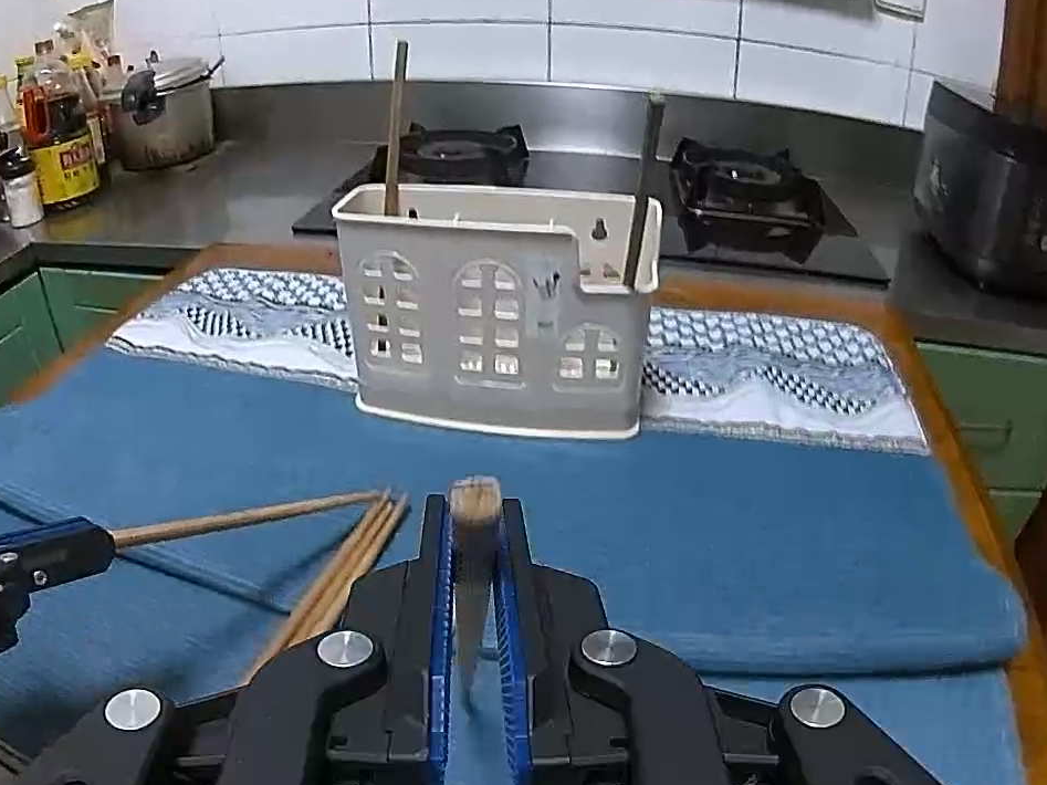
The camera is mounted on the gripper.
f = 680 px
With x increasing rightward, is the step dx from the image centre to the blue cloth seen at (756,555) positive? yes
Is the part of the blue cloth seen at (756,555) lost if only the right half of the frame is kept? no
